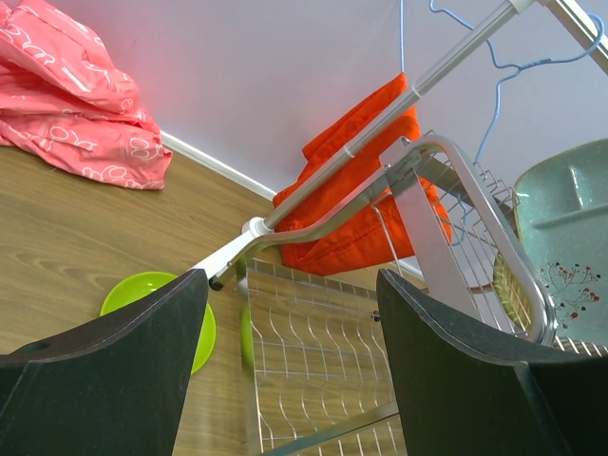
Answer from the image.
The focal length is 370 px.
| camera-to-lime green plate at (138,285) distance | 19.7 inches |
| the lime green plate at (138,285) offset from gripper (L/R) | left: 8.7 inches |
